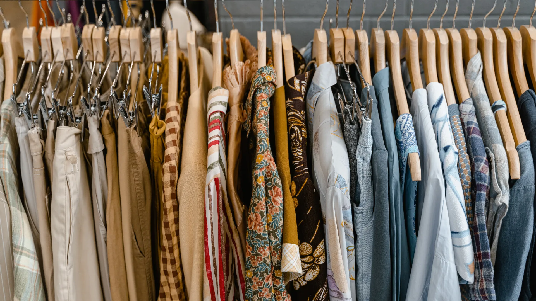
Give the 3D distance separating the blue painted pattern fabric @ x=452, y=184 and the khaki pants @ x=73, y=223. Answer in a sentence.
The estimated distance from the khaki pants @ x=73, y=223 to the blue painted pattern fabric @ x=452, y=184 is 21.8 inches.
